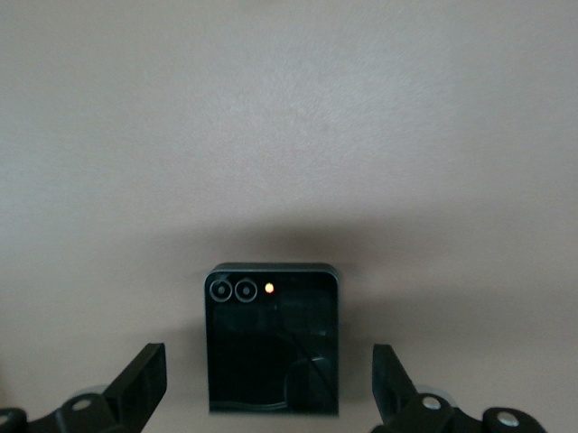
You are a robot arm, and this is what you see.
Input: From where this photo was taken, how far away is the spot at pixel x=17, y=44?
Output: approximately 18.2 cm
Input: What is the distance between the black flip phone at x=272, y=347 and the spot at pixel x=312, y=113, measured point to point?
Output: approximately 12.0 cm
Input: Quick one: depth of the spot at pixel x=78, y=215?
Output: approximately 19.2 cm
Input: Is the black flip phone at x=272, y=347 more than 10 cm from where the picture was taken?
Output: yes
